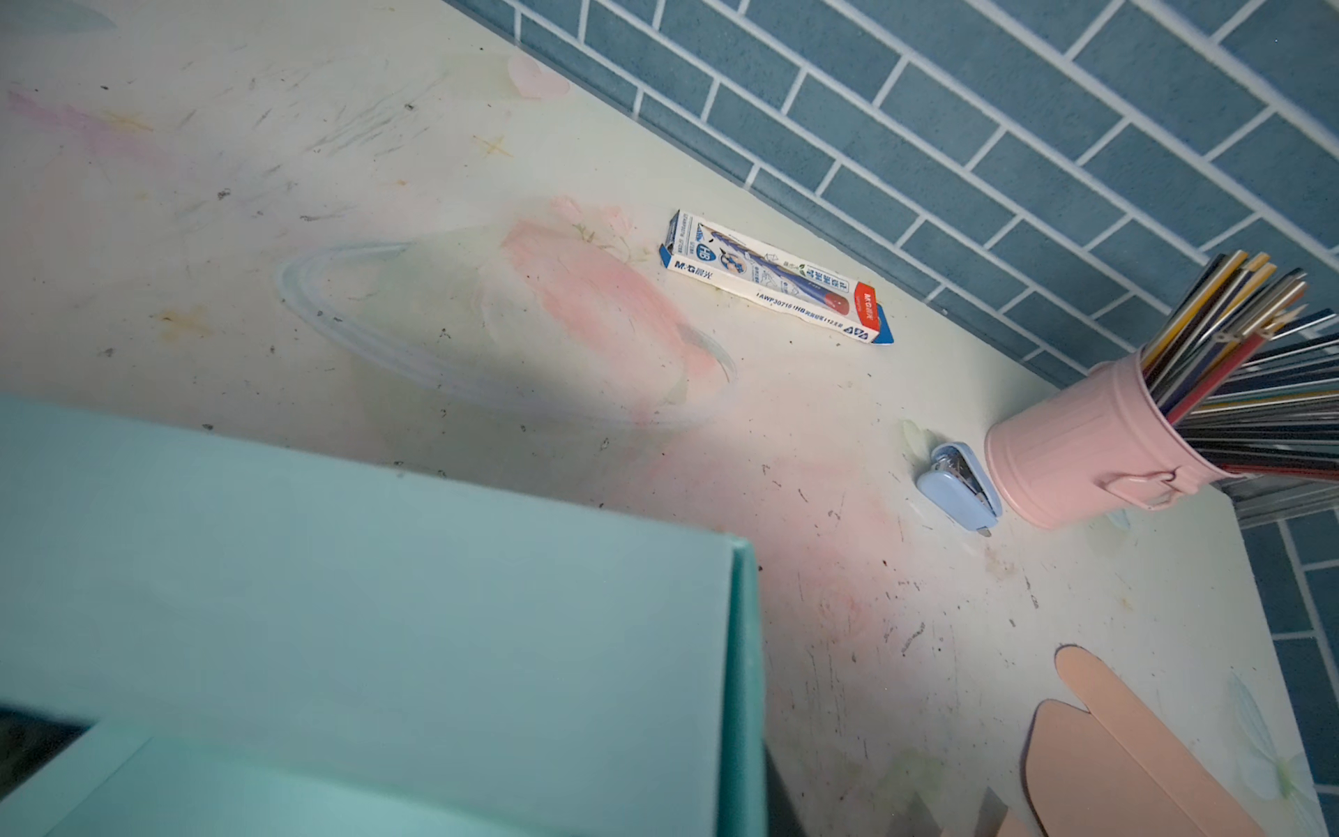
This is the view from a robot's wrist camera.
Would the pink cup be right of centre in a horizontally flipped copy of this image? No
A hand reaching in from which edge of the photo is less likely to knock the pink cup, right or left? Left
